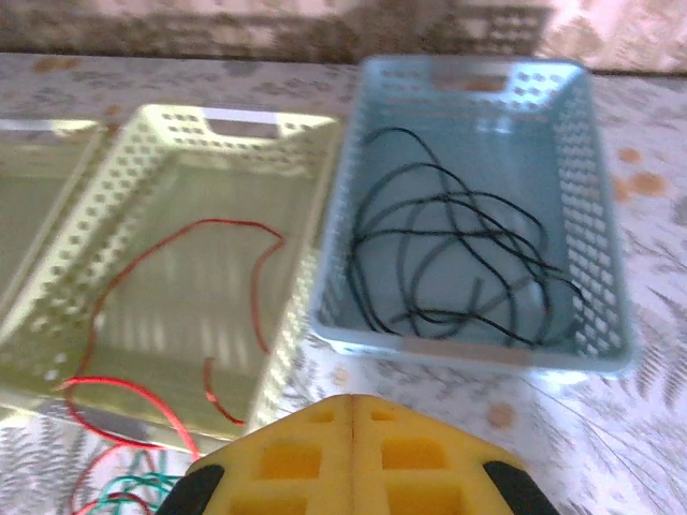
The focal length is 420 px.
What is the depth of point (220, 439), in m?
0.307
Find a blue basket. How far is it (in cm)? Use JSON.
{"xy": [509, 123], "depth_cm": 44.1}
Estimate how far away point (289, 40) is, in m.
0.543
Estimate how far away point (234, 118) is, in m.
0.406
